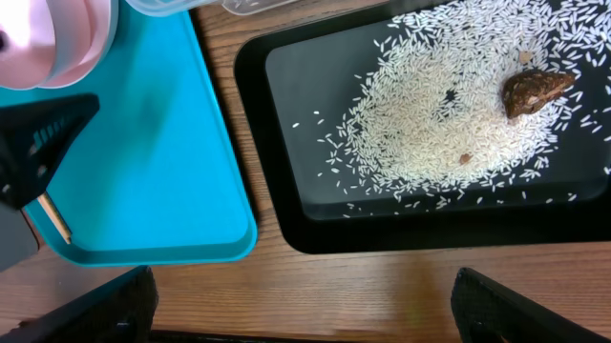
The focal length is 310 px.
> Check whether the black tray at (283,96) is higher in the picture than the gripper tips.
yes
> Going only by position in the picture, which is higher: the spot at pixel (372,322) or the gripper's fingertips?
the gripper's fingertips
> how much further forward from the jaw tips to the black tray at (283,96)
7.7 inches
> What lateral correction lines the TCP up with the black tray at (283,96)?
left 0.7 inches
